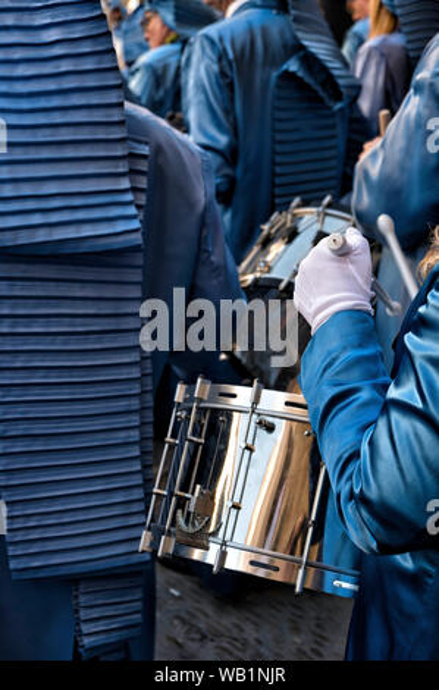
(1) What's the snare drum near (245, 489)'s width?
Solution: Approx. 0.36 metres.
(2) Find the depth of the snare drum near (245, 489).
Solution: Approx. 2.22 metres.
